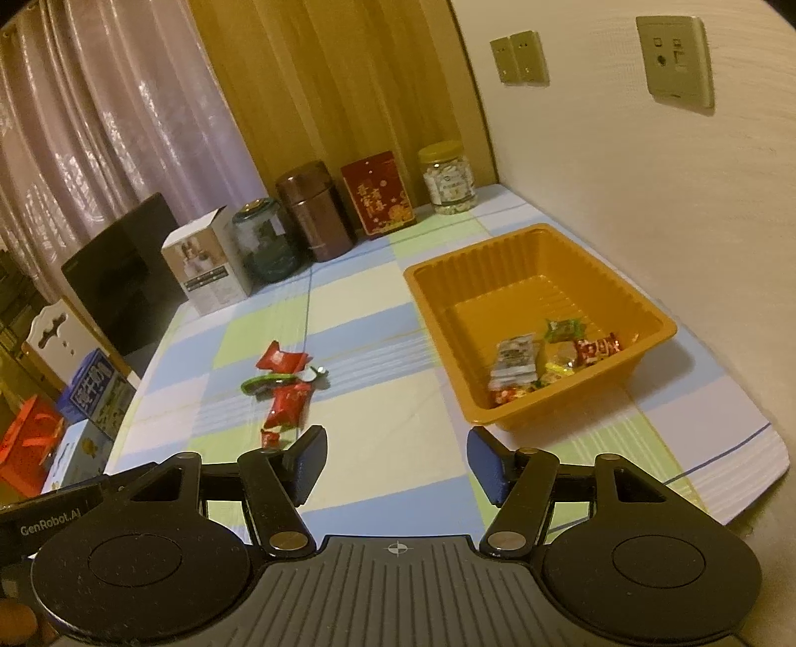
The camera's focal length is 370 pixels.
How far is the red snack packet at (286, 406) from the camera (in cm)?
44.4
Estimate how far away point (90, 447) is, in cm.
72.2
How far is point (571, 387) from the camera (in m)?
0.266
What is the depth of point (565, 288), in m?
0.439
